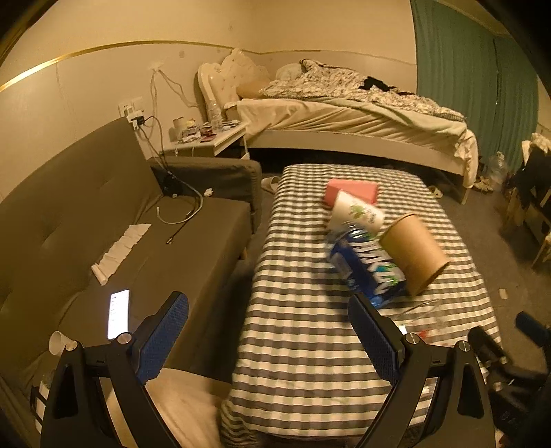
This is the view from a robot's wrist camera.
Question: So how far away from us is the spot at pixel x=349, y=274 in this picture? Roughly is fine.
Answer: 23 cm

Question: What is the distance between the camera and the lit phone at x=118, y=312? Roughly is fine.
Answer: 47 cm

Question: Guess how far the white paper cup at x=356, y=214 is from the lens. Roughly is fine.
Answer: 30 cm

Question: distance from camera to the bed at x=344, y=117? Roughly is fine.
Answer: 117 cm

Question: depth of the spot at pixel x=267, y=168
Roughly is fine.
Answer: 171 cm

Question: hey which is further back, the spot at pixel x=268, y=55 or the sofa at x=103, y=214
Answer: the spot at pixel x=268, y=55

